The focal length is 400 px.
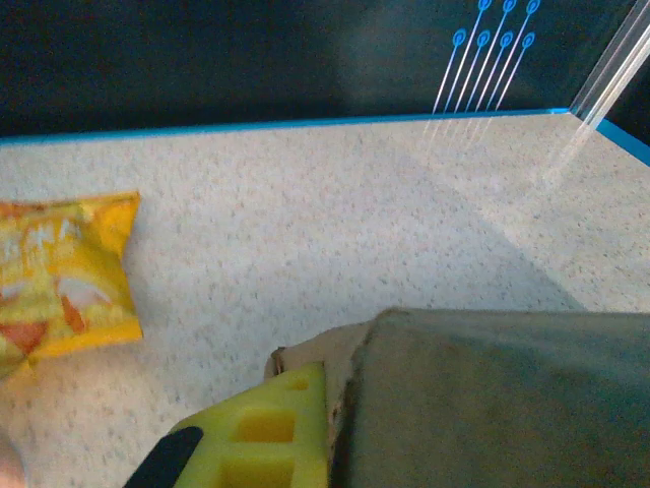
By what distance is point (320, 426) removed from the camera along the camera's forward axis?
0.07 m

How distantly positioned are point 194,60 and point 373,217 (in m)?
0.23

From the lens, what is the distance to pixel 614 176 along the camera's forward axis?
46.3cm

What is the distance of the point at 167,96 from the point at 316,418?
396mm

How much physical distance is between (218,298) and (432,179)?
0.24 metres

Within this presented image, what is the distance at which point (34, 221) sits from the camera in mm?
232

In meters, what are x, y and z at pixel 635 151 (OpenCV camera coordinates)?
(0.439, -0.129, 0.553)

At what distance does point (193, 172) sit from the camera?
13.68 inches

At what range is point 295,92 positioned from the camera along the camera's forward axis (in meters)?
0.43

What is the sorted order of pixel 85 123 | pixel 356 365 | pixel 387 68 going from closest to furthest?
pixel 356 365 → pixel 85 123 → pixel 387 68

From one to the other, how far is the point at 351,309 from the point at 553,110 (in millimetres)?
532

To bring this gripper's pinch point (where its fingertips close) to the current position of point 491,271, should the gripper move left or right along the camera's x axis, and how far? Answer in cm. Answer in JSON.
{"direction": "right", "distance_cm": 13.2}

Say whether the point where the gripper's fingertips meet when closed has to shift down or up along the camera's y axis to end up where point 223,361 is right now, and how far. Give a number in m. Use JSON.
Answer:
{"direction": "down", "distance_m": 0.035}

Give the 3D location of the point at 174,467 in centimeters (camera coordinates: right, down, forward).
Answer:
(-2.1, 3.1, 5.4)

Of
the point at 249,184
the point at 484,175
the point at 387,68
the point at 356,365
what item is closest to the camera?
the point at 356,365

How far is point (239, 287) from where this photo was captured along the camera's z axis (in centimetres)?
26.9

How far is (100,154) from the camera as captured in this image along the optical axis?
13.61 inches

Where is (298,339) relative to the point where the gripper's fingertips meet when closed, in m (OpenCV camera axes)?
(-0.018, 0.026, 0.155)

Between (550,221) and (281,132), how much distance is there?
11.14 inches

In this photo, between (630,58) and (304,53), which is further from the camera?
(630,58)

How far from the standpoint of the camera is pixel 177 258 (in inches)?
10.93

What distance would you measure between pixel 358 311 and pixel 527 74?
0.47 metres

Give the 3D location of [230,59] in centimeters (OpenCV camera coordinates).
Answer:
(-9.3, -18.0, 38.6)

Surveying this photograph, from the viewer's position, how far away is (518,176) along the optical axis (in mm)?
428

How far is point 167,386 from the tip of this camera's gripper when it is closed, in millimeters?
157

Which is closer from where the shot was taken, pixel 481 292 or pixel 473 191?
pixel 481 292

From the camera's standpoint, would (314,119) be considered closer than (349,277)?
No
